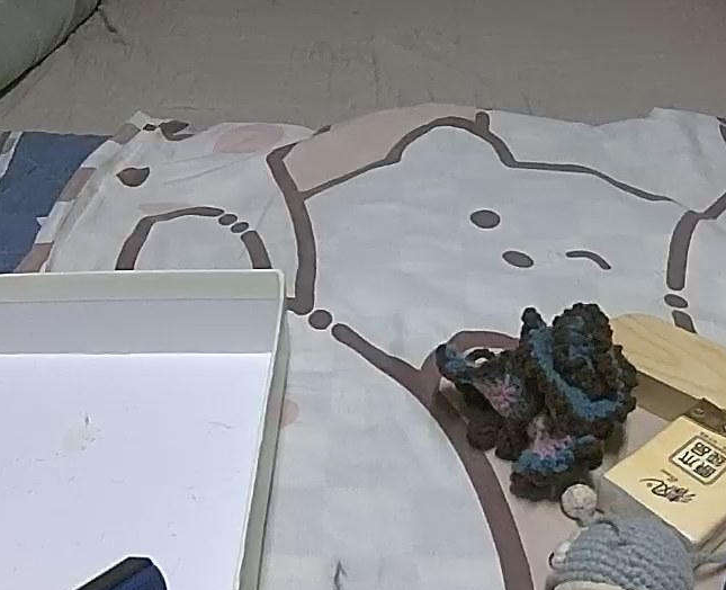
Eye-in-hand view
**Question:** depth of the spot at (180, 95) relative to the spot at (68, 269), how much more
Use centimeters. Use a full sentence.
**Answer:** The spot at (180, 95) sits deeper in the scene than the spot at (68, 269), by 24.9 centimetres.

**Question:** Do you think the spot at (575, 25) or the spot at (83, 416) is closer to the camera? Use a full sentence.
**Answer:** When the spot at (575, 25) and the spot at (83, 416) are compared by distance to the camera, the closer is the spot at (83, 416).

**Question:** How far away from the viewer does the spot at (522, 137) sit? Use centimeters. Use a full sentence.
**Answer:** The distance from the camera to the spot at (522, 137) is 61.8 centimetres.

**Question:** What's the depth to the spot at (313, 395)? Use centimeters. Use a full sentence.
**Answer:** Measured from the camera, the spot at (313, 395) is 40.7 centimetres away.

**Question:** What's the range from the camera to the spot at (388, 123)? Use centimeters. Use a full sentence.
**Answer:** The depth at the spot at (388, 123) is 62.8 centimetres.

